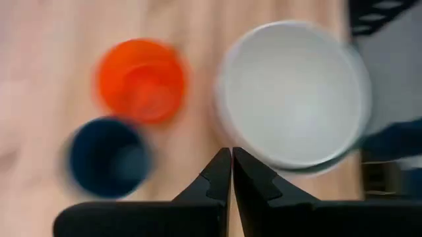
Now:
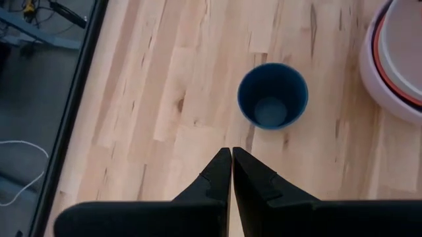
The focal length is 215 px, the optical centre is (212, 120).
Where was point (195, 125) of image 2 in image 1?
[34, 187]
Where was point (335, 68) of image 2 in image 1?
[202, 109]
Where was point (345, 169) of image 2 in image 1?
hidden
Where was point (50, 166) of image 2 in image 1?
out of view
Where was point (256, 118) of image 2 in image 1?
[118, 170]
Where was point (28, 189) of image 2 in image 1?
out of view
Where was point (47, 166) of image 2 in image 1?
out of view
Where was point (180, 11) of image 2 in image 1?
[13, 32]
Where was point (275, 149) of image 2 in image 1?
hidden
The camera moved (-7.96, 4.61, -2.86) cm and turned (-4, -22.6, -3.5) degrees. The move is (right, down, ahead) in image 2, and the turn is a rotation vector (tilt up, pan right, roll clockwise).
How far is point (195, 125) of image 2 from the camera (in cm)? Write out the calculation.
Match in image 1: (34, 187)
Lens distortion: small
Without the rotation = (34, 187) rotated by (4, 22.6, 3.5) degrees = (145, 153)
Shift in x = 145 − 195 = -50 px
Pixels from centre = 145 − 212 = -67 px
Depth = (focal length × move right − pixels from centre × move ahead) ÷ shift = (215 × (-7.96) − (-67) × (-2.86)) ÷ (-50) = (-1711.4 − 191.62) ÷ (-50) = -1903.02 ÷ (-50) = 38.1 cm
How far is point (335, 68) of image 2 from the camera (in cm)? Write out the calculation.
Match in image 1: (202, 109)
Lens distortion: small
Without the rotation = (202, 109) rotated by (4, 22.6, 3.5) degrees = (291, 95)
Shift in x = 291 − 335 = -44 px
Pixels from centre = 291 − 212 = 79 px
Depth = (focal length × move right − pixels from centre × move ahead) ÷ shift = (215 × (-7.96) − 79 × (-2.86)) ÷ (-44) = (-1711.4 − (-225.94)) ÷ (-44) = -1485.46 ÷ (-44) = 33.8 cm
